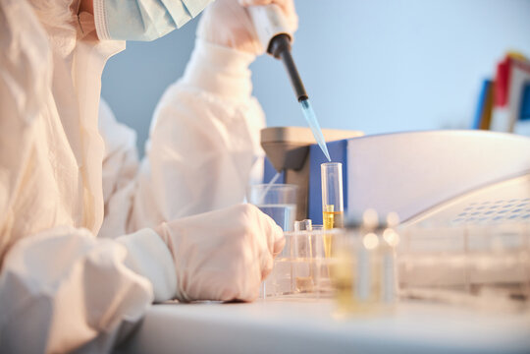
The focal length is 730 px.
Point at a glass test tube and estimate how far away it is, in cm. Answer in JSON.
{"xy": [332, 201], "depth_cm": 80.3}
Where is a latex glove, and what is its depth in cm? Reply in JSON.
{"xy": [223, 253], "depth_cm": 66.4}
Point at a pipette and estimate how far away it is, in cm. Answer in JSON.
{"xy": [282, 51], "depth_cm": 94.2}
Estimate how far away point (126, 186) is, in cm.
119.7
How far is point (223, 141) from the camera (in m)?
1.141
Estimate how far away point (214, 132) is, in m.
1.139
